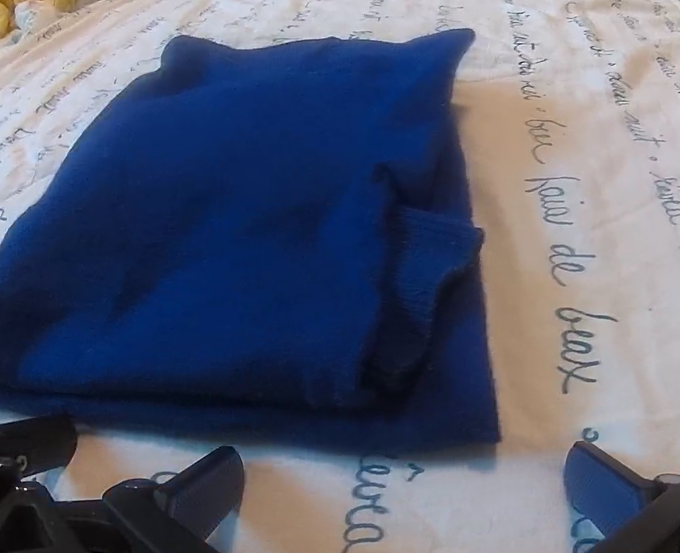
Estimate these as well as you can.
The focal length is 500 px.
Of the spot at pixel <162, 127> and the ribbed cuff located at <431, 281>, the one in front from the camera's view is the ribbed cuff located at <431, 281>.
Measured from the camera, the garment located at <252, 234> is 190 mm away.
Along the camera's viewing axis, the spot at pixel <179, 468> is 153 mm out.
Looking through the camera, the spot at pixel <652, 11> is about 468 mm away.
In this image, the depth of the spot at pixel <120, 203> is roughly 203 mm.
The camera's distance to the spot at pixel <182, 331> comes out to 165 mm.
